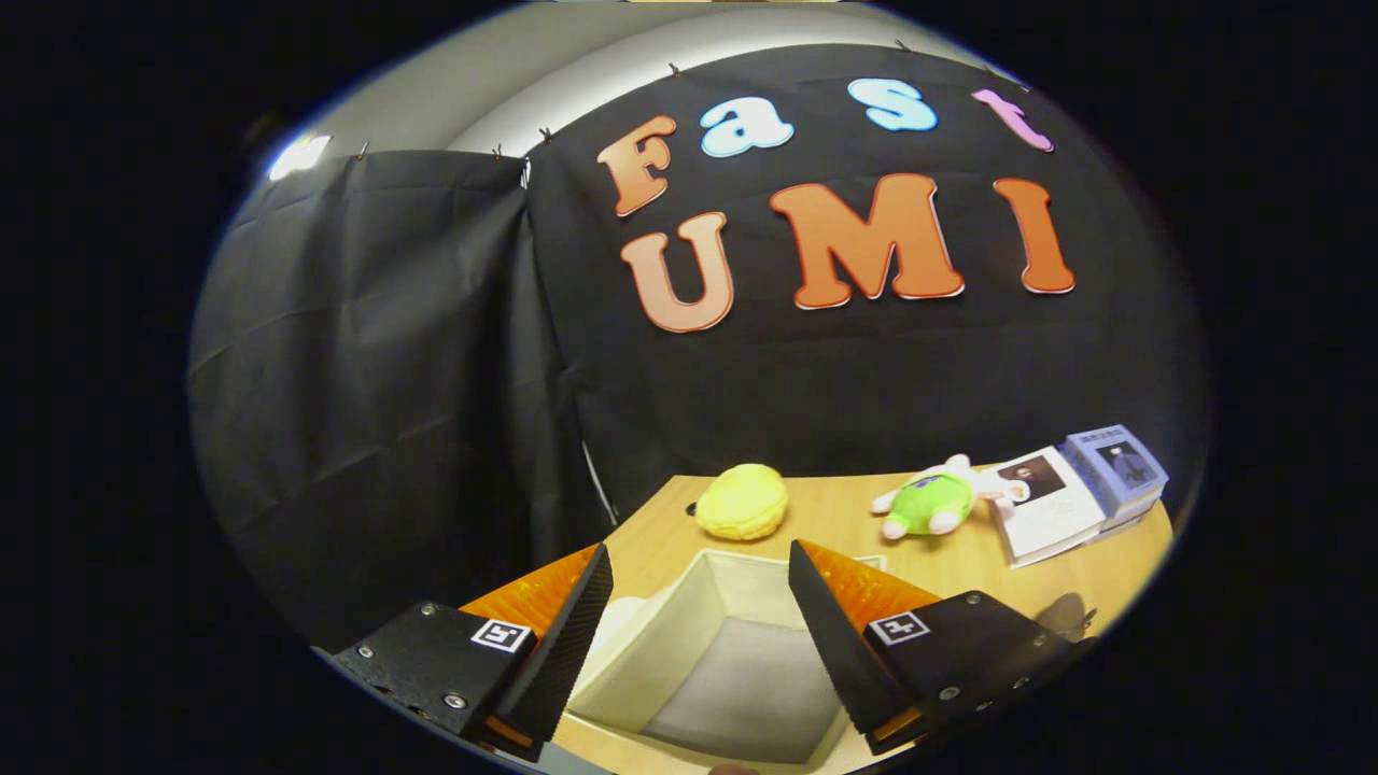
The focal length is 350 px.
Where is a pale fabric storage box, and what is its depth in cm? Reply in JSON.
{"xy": [647, 657], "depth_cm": 22.4}
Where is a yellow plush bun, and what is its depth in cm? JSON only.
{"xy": [741, 502], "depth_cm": 52.4}
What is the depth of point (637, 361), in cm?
91.8
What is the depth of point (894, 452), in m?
0.68
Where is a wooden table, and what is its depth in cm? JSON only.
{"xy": [840, 517], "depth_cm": 54.2}
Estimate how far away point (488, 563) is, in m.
0.71
